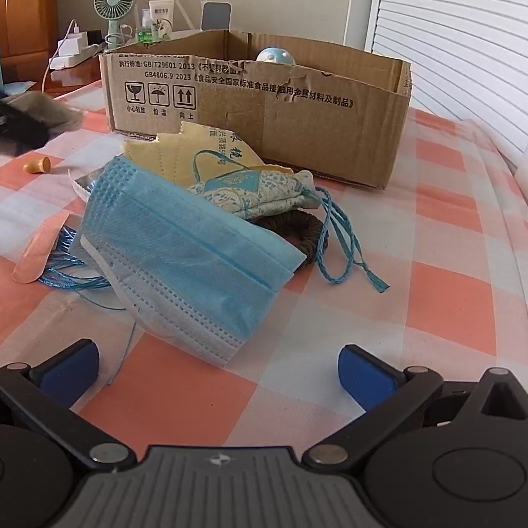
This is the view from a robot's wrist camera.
width of the blue face mask: 3 inches.
proximity winner the cardboard box vs the blue round plush: The cardboard box.
